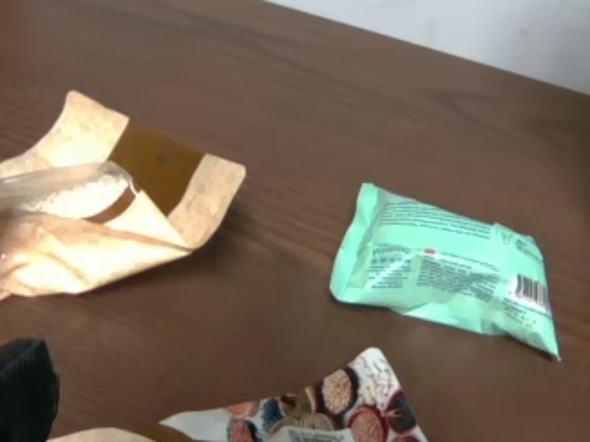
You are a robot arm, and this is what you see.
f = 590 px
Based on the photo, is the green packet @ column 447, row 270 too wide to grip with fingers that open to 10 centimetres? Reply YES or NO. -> NO
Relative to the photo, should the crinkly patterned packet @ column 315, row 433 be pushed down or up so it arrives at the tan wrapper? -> up
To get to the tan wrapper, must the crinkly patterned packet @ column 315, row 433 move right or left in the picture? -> left
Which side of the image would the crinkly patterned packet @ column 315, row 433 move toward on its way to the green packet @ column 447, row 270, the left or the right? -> right
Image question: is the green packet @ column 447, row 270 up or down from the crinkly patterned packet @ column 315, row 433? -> up
